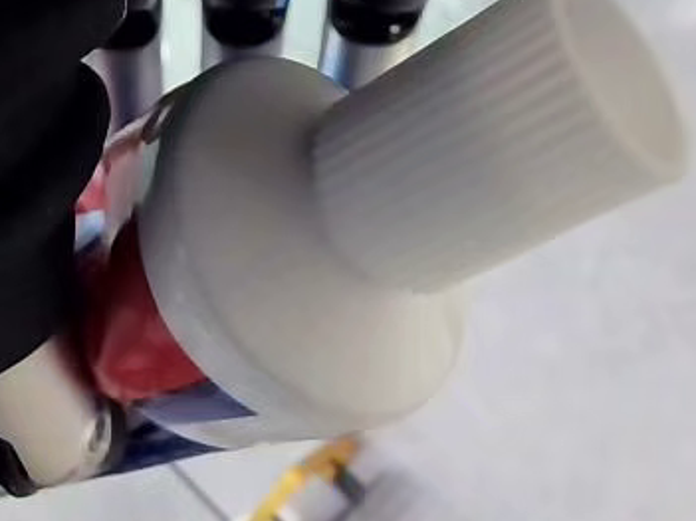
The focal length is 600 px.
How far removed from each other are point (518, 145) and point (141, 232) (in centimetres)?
4.8

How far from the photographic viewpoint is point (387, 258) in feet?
0.274

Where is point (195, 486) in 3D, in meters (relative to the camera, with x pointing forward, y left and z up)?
(0.693, 0.178, -0.264)

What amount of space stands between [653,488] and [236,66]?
496mm

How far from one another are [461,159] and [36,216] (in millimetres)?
50

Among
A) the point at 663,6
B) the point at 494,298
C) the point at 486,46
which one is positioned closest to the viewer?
the point at 486,46

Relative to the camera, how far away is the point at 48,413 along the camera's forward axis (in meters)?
0.084

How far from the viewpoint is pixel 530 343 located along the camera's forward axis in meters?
0.511

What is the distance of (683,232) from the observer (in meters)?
0.454

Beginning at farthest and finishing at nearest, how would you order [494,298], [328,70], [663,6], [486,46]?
[494,298] → [663,6] → [328,70] → [486,46]

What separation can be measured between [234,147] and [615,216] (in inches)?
17.34

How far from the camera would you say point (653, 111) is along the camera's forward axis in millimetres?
77

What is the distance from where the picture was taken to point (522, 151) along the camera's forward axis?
72mm

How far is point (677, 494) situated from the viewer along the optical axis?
0.477m

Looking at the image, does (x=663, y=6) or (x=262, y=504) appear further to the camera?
(x=262, y=504)

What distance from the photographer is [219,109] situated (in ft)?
0.263

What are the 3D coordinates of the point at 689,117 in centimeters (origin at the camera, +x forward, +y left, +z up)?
(44.4, -21.8, 9.5)

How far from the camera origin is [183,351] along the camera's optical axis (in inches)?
3.25

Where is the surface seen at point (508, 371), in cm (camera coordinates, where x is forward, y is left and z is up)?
(52.1, -12.3, -8.7)

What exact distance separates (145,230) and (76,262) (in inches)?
0.51

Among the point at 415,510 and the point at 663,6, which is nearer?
the point at 663,6

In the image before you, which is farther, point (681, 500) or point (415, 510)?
point (415, 510)
